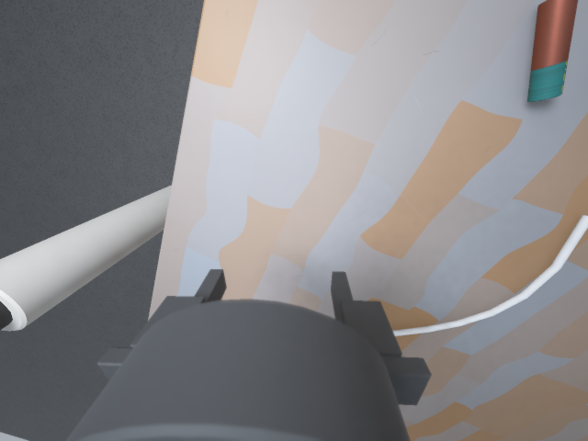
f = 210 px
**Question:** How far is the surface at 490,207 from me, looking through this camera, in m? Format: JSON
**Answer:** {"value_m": 0.170}

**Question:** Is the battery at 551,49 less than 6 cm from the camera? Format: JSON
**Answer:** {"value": false}

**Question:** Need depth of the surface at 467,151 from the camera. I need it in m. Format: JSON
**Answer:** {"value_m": 0.155}

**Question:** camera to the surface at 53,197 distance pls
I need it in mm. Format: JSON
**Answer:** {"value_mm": 1020}

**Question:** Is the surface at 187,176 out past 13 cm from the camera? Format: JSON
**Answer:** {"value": true}

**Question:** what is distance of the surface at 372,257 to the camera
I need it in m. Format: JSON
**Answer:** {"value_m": 0.201}

